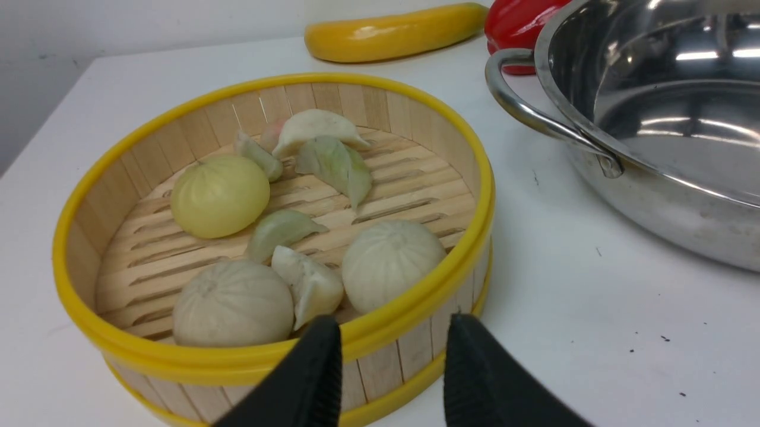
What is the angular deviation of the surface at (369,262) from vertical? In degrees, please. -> 59°.
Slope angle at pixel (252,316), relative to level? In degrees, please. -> 45°.
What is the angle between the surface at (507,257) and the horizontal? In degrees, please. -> 0°.
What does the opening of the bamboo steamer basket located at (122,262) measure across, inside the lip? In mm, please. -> 218 mm.
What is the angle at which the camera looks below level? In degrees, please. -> 42°.
